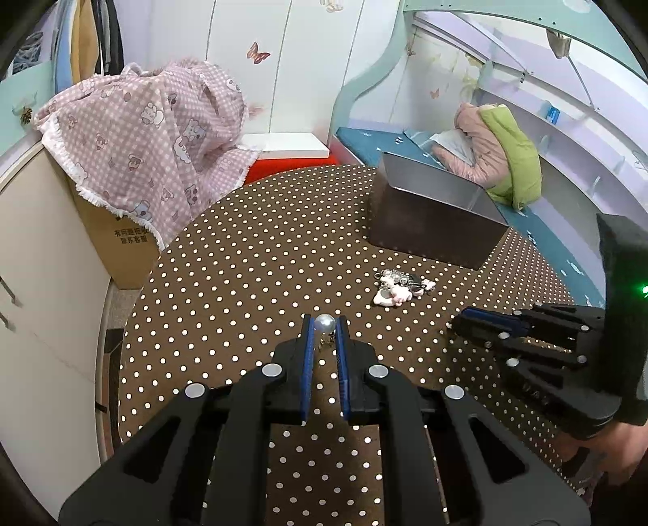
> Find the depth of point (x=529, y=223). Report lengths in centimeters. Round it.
~109 centimeters.
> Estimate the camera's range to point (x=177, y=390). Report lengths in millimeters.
~122 millimeters.
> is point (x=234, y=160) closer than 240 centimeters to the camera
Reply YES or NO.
YES.
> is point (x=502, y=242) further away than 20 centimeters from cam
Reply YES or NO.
YES.
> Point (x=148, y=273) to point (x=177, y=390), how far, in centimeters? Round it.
~96 centimeters.
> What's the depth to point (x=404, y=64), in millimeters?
~1162 millimeters.
